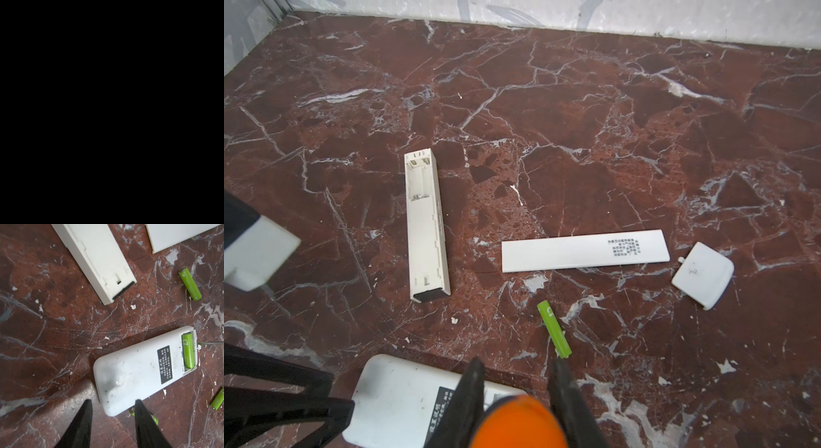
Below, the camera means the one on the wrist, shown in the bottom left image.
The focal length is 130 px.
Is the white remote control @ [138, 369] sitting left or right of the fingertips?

Right

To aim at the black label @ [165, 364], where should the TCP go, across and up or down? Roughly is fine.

Right: 0.06 meters, then up: 0.00 meters

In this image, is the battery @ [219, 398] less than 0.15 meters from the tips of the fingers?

Nope

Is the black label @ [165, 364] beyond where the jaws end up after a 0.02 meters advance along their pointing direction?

Yep

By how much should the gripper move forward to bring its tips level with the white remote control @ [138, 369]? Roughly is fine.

0.03 meters

